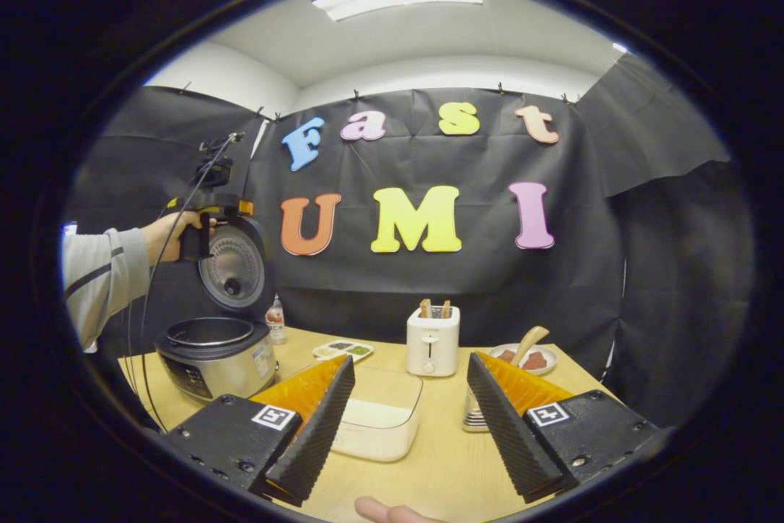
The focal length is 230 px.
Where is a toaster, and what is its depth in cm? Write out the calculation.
Position in the image: (432, 340)
Endpoints: (406, 341), (458, 341)
Span in pixels = 458 - 406 = 52 px
Physical span ~ 11.8 cm
Depth = focal length * physical span / span in pixels = 230 * 11.8 / 52 = 52.2 cm
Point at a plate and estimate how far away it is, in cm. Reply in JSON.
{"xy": [338, 347], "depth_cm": 65.8}
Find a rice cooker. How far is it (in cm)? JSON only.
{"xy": [216, 351], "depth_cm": 25.0}
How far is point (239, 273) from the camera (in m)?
0.409
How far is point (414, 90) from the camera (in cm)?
87.6
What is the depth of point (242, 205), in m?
0.346
